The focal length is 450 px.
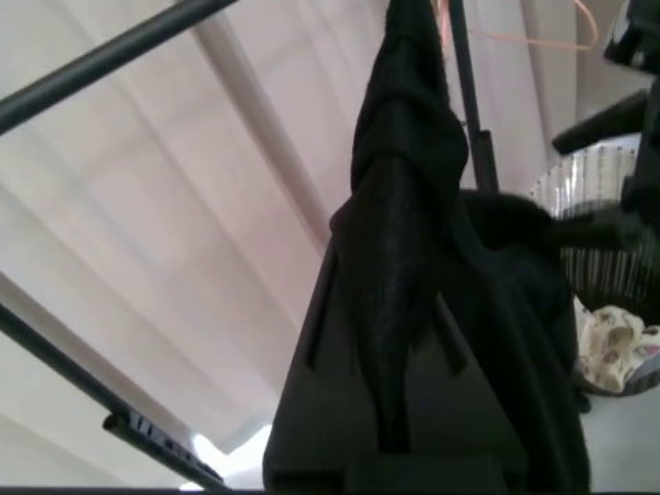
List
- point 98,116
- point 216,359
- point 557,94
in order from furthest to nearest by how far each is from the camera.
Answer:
point 557,94 > point 216,359 > point 98,116

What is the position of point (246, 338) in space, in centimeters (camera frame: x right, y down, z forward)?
(-21.2, 23.5, 114.3)

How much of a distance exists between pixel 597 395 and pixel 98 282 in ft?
3.787

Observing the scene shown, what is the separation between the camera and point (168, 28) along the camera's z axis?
421 millimetres

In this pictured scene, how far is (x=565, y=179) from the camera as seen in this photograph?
3.449 feet

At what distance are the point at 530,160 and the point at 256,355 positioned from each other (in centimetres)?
108.4

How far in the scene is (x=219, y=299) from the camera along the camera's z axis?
3.480ft

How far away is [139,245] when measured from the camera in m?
0.913

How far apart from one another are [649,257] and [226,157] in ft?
3.324

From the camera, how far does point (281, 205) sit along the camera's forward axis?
3.458ft

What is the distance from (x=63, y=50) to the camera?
69.1cm

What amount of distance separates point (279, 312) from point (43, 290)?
1.756 ft

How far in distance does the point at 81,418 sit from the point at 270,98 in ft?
2.711

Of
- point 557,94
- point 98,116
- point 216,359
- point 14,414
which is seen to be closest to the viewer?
point 98,116

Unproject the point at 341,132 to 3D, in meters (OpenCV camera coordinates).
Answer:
(0.028, -0.269, 1.053)

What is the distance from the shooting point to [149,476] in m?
1.159

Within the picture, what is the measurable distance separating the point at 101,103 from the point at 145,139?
0.096m

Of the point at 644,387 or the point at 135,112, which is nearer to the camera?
the point at 135,112

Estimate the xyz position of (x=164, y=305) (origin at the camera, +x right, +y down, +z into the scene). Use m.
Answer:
(-0.371, 0.132, 1.002)

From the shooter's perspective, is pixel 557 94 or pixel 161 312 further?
pixel 557 94

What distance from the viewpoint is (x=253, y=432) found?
4.214ft

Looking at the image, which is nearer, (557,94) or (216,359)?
(216,359)

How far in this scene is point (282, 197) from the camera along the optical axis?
41.22 inches
